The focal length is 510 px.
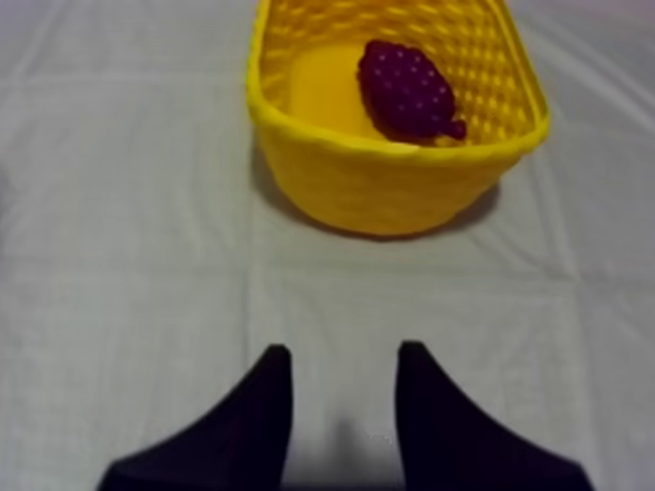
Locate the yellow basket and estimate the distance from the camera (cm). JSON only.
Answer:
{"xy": [395, 191], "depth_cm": 27.8}

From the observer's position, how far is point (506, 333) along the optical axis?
0.318 metres

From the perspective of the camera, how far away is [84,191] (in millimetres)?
335

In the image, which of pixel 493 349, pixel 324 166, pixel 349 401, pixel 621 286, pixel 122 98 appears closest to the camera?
pixel 324 166

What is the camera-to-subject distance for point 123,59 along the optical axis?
40.2cm

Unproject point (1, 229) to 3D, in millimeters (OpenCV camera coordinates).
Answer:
(-236, -12, 313)

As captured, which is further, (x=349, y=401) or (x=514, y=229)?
(x=514, y=229)

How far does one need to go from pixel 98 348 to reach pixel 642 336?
381 millimetres

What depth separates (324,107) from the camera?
1.274 ft

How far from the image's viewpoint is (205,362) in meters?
0.289

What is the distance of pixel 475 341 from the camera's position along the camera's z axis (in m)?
0.313

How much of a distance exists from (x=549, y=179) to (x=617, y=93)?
0.182 meters

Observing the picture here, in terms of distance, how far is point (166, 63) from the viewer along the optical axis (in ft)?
1.324

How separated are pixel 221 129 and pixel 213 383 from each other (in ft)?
0.623

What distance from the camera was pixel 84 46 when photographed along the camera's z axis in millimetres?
407

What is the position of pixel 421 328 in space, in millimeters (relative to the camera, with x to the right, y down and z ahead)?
(59, 52, 314)

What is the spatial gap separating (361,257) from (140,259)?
0.145 meters

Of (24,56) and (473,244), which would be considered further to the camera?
(24,56)
